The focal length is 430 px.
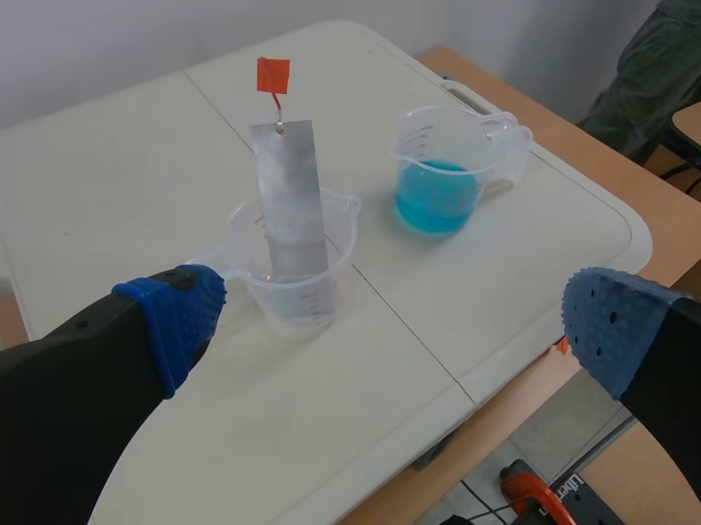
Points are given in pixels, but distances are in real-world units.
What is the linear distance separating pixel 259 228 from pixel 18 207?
0.274 meters

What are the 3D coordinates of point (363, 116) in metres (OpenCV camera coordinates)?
(0.010, -0.185, 0.514)

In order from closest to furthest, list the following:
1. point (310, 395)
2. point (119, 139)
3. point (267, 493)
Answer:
point (267, 493) → point (310, 395) → point (119, 139)

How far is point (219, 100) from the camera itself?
20.73 inches

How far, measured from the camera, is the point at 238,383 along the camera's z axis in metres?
0.325

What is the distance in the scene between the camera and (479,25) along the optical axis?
3.470ft

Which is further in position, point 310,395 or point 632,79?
point 632,79

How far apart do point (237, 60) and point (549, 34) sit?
3.685 feet

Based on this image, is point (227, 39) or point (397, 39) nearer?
point (227, 39)

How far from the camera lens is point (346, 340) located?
1.138 ft

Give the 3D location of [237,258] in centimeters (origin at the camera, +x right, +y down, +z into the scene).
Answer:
(-8.3, -0.9, 30.4)

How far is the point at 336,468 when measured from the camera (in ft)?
0.963

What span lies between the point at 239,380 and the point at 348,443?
0.313 ft

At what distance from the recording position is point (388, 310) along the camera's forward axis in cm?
36.3

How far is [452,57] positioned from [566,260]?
79.1cm

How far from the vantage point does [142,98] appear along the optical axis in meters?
0.527

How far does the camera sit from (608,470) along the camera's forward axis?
483 mm
